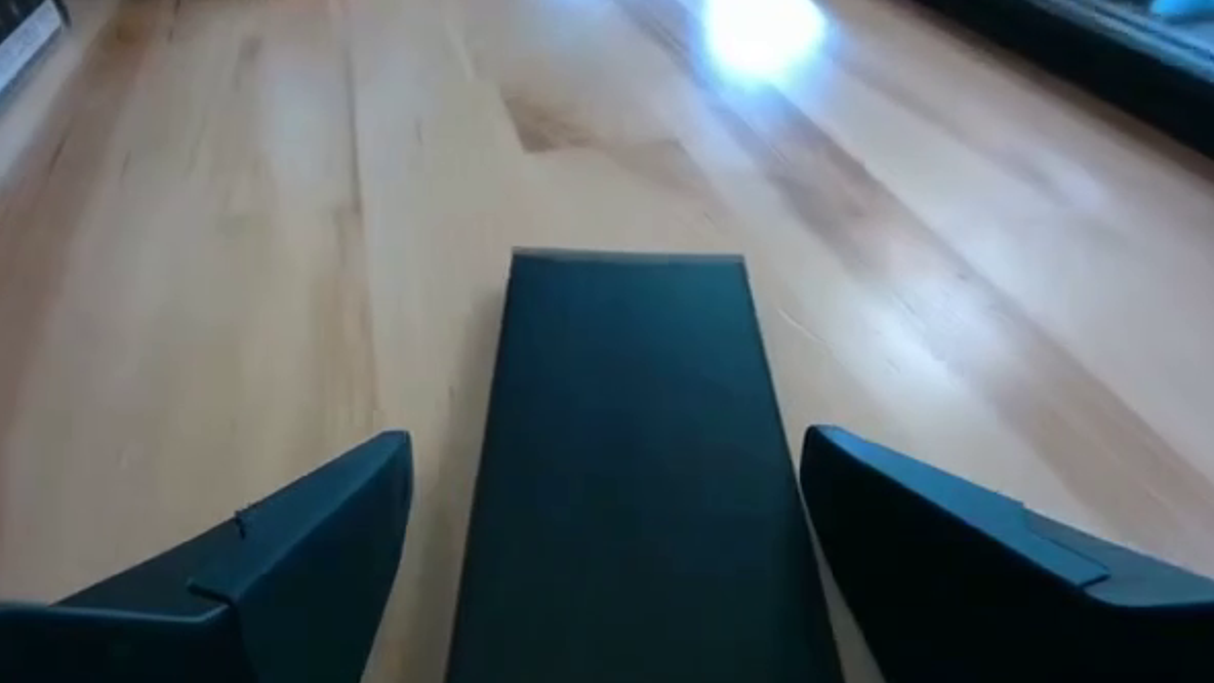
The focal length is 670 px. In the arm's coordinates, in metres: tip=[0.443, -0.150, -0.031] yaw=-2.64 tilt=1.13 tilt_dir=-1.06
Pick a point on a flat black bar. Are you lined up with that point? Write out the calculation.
Flat black bar: at (630, 394)
Spot straight below the gripper: (632, 467)
Gap right in the picture ≈ -0.001 m
Gap up in the picture ≈ 0.007 m
Picture right, in the arm's axes = (cos(yaw), sin(yaw)) = (cos(-2.64), sin(-2.64)) = (-0.877, -0.481)
Picture up, in the arm's axes = (-sin(yaw), cos(yaw)) = (0.481, -0.877)
Move = gap right · picture right + gap up · picture up = -0.001 · (-0.877, -0.481) + 0.007 · (0.481, -0.877) = (0.004, -0.006) m
Goal = tip + move = (0.443, -0.150) + (0.004, -0.006) = (0.447, -0.156) m
Distance to move = √(0.004² + (-0.006)²) = 0.007 m
Lined up (within 0.02 m)? 0.007 < 0.02, so yes
